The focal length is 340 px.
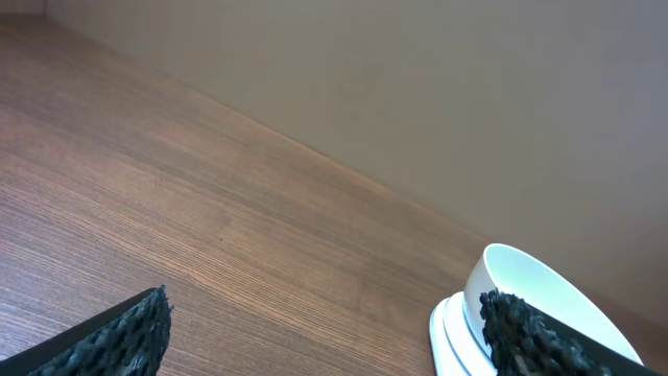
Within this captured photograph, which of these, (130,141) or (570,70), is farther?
(570,70)

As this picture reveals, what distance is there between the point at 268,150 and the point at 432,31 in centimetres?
31.2

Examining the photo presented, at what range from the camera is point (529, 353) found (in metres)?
0.08

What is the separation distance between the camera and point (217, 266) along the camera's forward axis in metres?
0.31

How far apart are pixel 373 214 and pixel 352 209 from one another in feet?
0.12

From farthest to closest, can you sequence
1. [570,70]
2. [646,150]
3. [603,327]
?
[646,150], [570,70], [603,327]

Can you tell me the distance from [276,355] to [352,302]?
0.11 meters

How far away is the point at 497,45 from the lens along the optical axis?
51.4 centimetres

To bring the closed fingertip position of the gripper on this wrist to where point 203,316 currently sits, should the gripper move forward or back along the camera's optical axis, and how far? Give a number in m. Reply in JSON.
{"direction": "forward", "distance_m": 0.166}

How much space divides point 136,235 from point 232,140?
0.801 feet

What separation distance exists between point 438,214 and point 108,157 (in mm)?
535

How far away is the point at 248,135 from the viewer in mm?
547

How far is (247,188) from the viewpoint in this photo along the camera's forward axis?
0.43 meters

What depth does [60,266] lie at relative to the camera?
9.48 inches

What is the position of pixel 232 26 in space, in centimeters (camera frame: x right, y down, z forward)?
(-16.8, -26.4, 54.8)

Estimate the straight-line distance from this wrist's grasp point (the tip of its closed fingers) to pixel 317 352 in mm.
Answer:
217

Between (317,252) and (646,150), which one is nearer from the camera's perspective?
(317,252)

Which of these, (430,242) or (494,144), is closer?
(430,242)

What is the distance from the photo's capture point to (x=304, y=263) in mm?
365

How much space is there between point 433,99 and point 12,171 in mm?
535

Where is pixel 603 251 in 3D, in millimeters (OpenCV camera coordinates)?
(522, 121, 653)

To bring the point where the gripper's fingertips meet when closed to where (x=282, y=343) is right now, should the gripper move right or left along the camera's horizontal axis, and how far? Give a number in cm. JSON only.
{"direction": "left", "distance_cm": 4.3}

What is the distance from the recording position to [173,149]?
0.42m

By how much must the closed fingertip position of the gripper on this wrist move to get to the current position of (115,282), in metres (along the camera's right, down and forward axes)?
(-0.164, 0.036, 0.155)

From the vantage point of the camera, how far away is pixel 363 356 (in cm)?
30.3

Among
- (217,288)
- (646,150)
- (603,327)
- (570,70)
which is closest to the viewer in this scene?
(217,288)

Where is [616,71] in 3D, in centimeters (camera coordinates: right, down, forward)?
(42.7, -17.8, 51.0)
